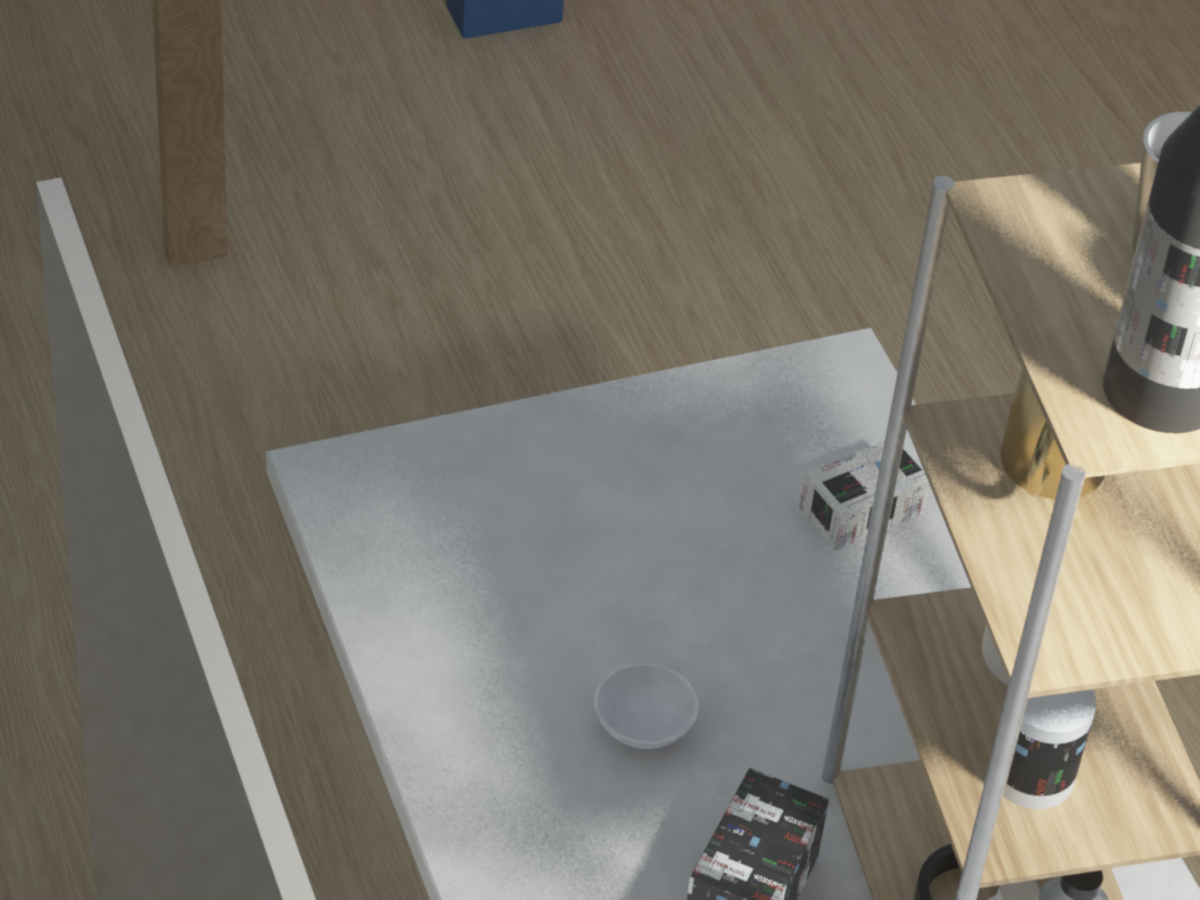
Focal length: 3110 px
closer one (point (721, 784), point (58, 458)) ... point (721, 784)
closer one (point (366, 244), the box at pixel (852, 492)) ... box at pixel (852, 492)
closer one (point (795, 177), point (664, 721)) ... point (664, 721)
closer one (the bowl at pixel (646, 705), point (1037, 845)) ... point (1037, 845)
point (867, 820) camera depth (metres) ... 2.49
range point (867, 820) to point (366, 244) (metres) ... 1.54
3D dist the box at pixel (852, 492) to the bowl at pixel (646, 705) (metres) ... 0.28
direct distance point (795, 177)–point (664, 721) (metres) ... 1.55
